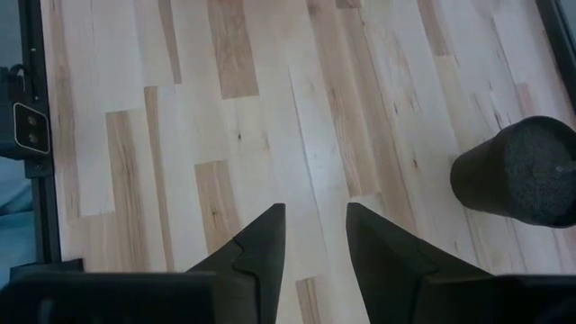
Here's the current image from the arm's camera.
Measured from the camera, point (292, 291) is 33 cm away.
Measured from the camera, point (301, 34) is 39 cm away.
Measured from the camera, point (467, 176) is 36 cm away.
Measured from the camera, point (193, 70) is 35 cm away.
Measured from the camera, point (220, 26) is 37 cm away.
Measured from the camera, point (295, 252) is 34 cm away.
